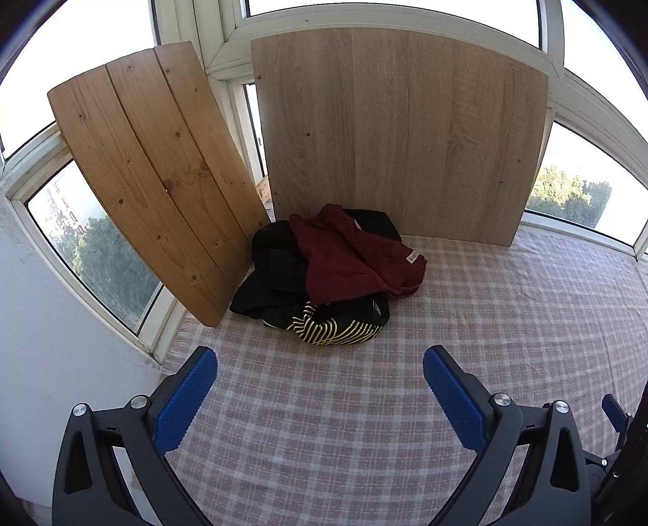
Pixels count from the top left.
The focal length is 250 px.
Estimate depth: the point at <420, 306>.
Answer:
~0.348 meters
Looking at this photo, is the maroon garment at <348, 259> farther from the camera than the point at <333, 183>?
Answer:
no
Farther one, the point at <444, 206> or the checked worktop at <506, 323>?
Answer:
the point at <444, 206>
Estimate the real-world distance between the point at <333, 183> and the checked worktop at <506, 323>.
Answer:
~0.393 meters
The point at <420, 306> is how far from the maroon garment at <348, 259>?
Answer:
~0.130 meters
What distance is the point at <519, 312> from the camera at?
Answer:
~0.318 meters
What's the 3D distance the point at <525, 348> to the point at <519, 312>?
Answer:
~0.072 meters
